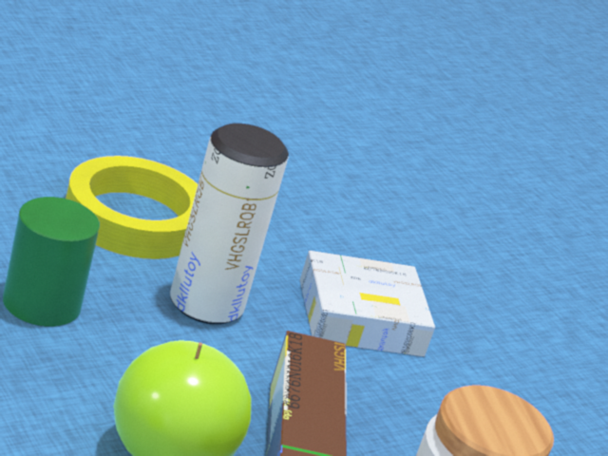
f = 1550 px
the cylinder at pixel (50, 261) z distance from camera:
989 mm
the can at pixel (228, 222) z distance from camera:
1021 mm
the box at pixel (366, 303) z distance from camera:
1089 mm
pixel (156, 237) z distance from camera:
1109 mm
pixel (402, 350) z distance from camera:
1094 mm
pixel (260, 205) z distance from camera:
1020 mm
